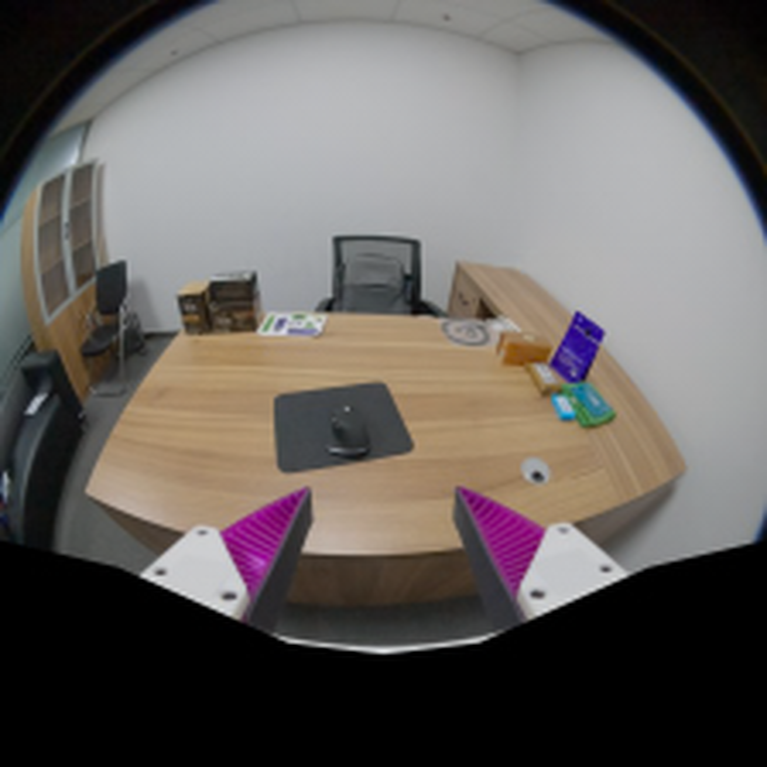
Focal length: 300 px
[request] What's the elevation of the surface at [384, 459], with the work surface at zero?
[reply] 0.0 centimeters
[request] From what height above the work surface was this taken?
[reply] 44.9 centimeters
